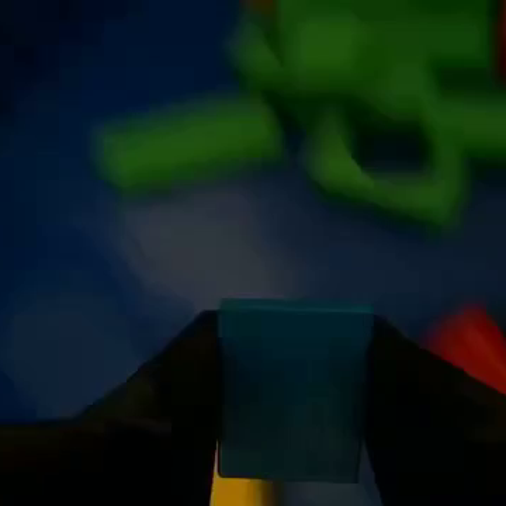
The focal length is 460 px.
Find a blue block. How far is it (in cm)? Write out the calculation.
Position in the image: (293, 343)
Endpoints: (224, 388), (363, 393)
Size in pixels = sqrt((363 - 224)^2 + (393 - 388)^2) = 139 px
Real size ≈ 2.8 cm
Depth = focal length * real size / size in pixels = 460 * 2.8 / 139 = 9.3 cm
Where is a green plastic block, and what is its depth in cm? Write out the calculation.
Position in the image: (203, 141)
Endpoints: (101, 164), (278, 123)
Size in pixels = sqrt((278 - 101)^2 + (164 - 123)^2) = 182 px
Real size ≈ 9.0 cm
Depth = focal length * real size / size in pixels = 460 * 9.0 / 182 = 22.7 cm
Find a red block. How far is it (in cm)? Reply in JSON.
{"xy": [468, 342], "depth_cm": 16.7}
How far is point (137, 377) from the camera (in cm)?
7.2
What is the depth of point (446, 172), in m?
0.179
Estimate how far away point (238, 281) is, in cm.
22.1
